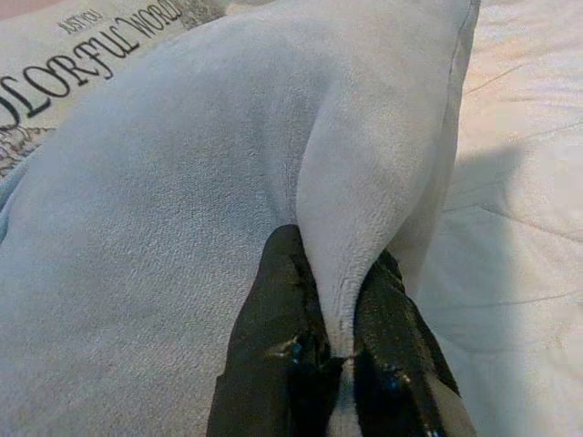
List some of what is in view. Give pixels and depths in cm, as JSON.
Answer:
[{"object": "cloth", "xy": [341, 237], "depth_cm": 7.1}]

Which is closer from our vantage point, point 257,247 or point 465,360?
point 257,247

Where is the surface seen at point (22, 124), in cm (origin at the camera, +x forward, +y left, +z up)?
(43.3, 31.7, 10.8)

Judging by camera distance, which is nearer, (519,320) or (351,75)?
(351,75)

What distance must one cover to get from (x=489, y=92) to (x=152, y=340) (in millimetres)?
500

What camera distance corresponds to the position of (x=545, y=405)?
0.21m

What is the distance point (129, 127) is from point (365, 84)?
0.07 meters

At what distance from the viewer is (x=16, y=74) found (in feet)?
1.54

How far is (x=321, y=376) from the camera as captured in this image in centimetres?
6.0

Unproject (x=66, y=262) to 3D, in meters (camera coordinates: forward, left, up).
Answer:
(0.104, 0.063, -0.013)

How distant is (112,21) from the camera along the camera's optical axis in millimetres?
666

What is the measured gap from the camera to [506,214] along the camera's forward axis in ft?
1.04

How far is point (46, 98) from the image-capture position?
0.47 m

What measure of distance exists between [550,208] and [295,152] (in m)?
0.29

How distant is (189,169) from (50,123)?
45.2 cm

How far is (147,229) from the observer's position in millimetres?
103

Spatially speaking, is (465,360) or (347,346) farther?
(465,360)

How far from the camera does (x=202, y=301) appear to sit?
0.09 m
